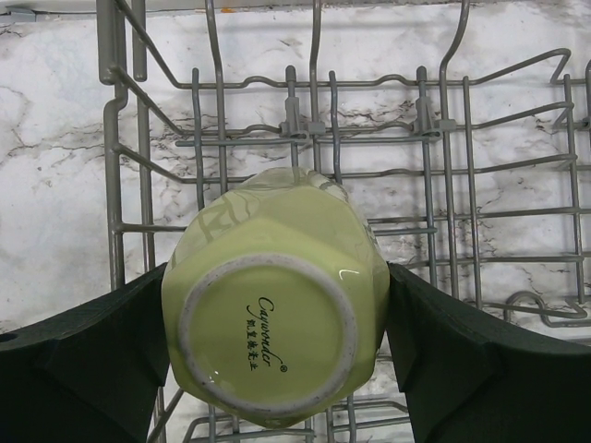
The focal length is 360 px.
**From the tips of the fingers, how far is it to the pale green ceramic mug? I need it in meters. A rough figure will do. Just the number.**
0.05

